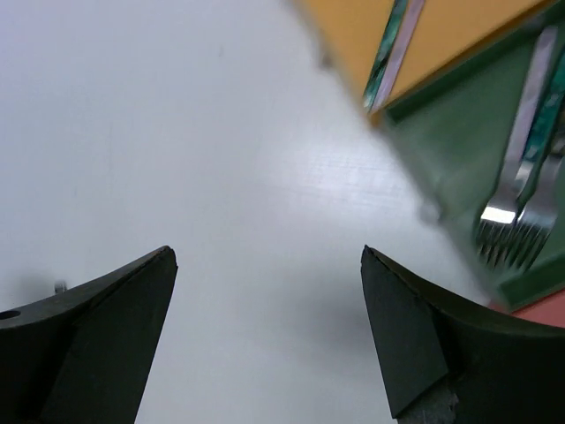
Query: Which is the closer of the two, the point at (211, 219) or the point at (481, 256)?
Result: The point at (481, 256)
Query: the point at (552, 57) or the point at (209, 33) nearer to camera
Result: The point at (552, 57)
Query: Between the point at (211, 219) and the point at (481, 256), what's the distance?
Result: ~27.4 cm
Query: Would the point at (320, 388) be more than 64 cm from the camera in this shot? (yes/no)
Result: No
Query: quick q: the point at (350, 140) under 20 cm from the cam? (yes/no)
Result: No
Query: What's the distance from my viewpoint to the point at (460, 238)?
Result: ~31.6 cm
